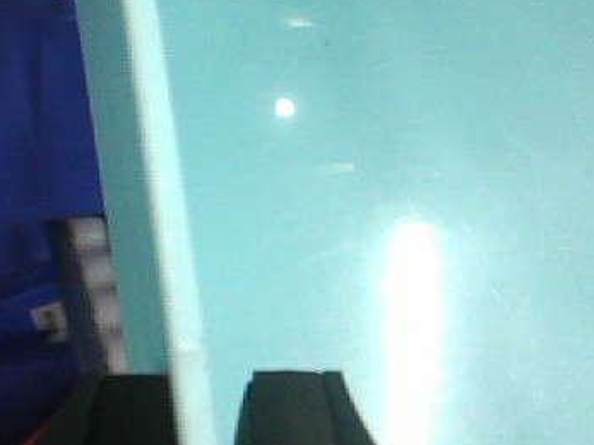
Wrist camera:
**the depth at the surface at [137, 117] (centimetres)?**
roughly 12.9 cm

**Depth estimate for the surface at [519, 319], please. Answer in centimetres.**
roughly 22.8 cm

**how far the surface at [161, 182] from the surface at [394, 271]
Answer in centimetres.**
roughly 10.7 cm

**Order the surface at [161, 182] and the surface at [394, 271] by distance to the camera: which is closest?**
the surface at [161, 182]

**Please compute the straight-line distance between the surface at [137, 117] and the surface at [449, 77]. Answer in centimetres.**
roughly 13.1 cm

**Find the real distance, not the image one, between the surface at [392, 118] and the surface at [519, 319]. Answer in centimetres.**
roughly 6.1 cm

**At what distance from the camera does the surface at [392, 118] appear (centimetres)?**
roughly 23.2 cm

